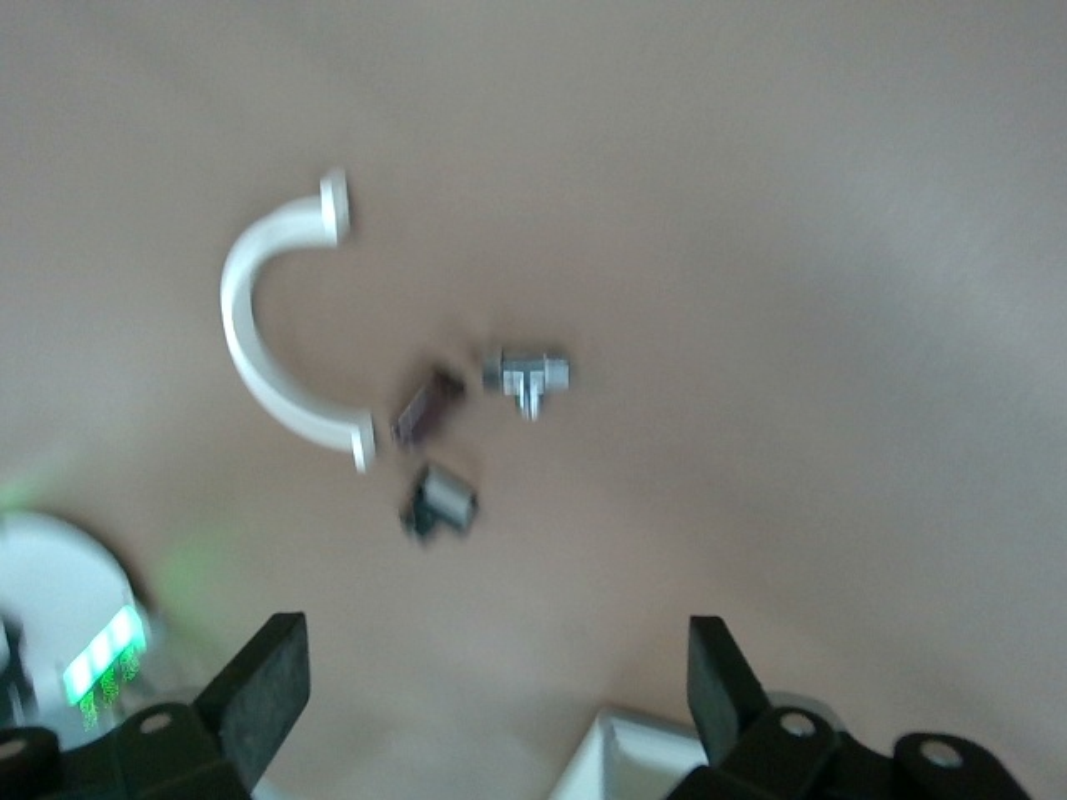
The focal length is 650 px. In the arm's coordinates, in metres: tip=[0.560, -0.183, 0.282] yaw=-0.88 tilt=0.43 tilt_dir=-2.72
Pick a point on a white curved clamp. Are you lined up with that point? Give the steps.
White curved clamp: at (309, 220)
Spot straight below the gripper: (573, 291)
Gap right in the image ≈ -0.162 m
Gap up in the image ≈ 0.047 m
Image right, in the arm's axes = (cos(yaw), sin(yaw)) = (cos(-0.88), sin(-0.88)) = (0.637, -0.771)
Image up, in the arm's axes = (-sin(yaw), cos(yaw)) = (0.771, 0.637)
Move = gap right × image right + gap up × image up = -0.162 × (0.637, -0.771) + 0.047 × (0.771, 0.637) = (-0.067, 0.155) m
Target = tip + move = (0.560, -0.183) + (-0.067, 0.155) = (0.493, -0.028) m
Length of the move = √((-0.067)² + 0.155²) = 0.169 m
Lined up (within 0.02 m)? 0.169 ≥ 0.02, so no
